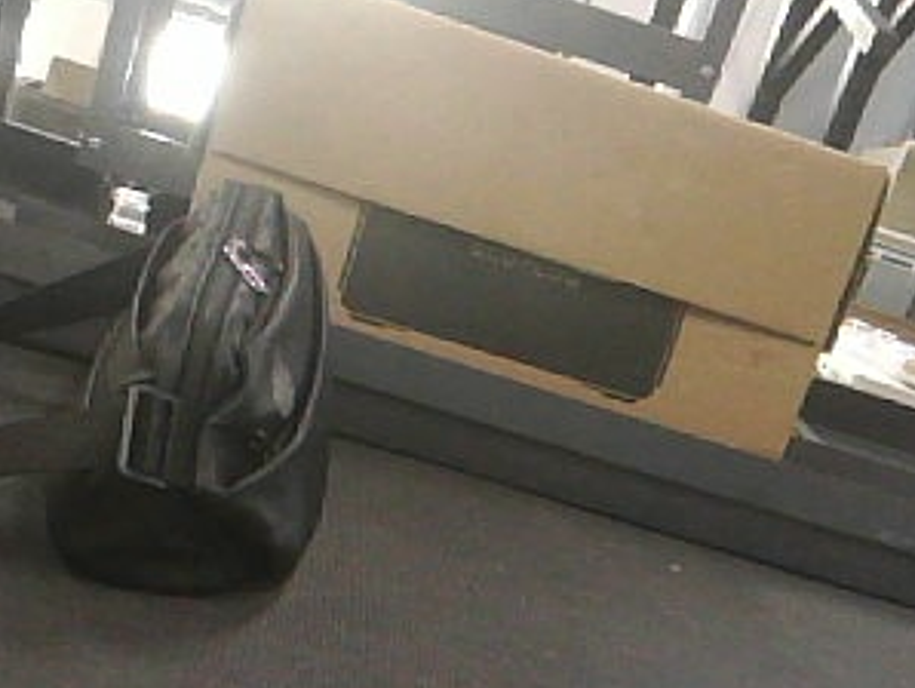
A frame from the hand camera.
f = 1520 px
### teleop here, will the cardboard box at (551, 222) fit between the pads at 40 centimetres open? Answer in JSON.
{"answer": true}

### Depth of the black bag at (188, 465) from the viewer? Measure in centimetres. Answer in JSON.
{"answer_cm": 70.5}

### How far does the cardboard box at (551, 222) extend at its longest? Measure in centimetres. Answer in JSON.
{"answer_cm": 45.0}

